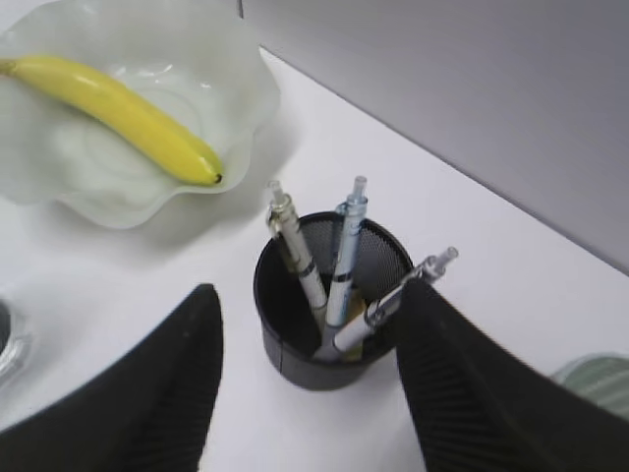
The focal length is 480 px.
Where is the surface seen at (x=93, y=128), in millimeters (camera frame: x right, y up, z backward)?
(-178, 72, -389)

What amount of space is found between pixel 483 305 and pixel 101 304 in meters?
0.253

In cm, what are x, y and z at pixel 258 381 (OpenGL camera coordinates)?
(-3.6, -10.1, -29.8)

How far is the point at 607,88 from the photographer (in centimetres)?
28.3

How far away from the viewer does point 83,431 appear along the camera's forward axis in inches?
2.48

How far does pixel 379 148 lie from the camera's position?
401mm

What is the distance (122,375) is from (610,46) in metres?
0.295

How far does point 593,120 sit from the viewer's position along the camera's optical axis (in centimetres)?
30.2

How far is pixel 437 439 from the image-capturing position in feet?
0.305

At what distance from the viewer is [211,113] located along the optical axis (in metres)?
0.414

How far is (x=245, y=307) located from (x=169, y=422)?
0.239 metres

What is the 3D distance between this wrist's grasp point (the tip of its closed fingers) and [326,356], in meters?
0.168

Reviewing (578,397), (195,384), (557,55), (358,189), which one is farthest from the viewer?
(557,55)

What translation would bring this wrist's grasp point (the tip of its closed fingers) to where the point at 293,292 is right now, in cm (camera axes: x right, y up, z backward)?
(-1.3, -2.1, -17.9)

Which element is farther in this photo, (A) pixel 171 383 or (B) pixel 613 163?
(B) pixel 613 163

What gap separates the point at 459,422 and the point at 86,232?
0.308m

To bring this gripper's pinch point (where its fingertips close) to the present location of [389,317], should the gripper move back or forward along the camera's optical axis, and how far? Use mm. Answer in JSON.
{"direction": "forward", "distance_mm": 129}

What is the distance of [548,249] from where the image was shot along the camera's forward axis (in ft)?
1.180

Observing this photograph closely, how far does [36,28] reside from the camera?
1.248 ft

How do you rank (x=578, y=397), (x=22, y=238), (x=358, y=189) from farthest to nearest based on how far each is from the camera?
(x=22, y=238)
(x=358, y=189)
(x=578, y=397)

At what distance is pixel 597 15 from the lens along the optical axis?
10.26 inches

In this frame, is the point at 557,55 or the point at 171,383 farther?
the point at 557,55

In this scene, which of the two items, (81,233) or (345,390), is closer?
(345,390)

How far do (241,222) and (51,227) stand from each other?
12.7 cm

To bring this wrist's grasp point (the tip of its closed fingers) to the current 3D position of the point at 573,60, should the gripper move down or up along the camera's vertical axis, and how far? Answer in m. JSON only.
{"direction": "up", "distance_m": 0.118}

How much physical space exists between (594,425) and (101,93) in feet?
1.249

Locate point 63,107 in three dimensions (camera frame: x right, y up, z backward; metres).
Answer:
(-0.202, 0.088, -0.388)
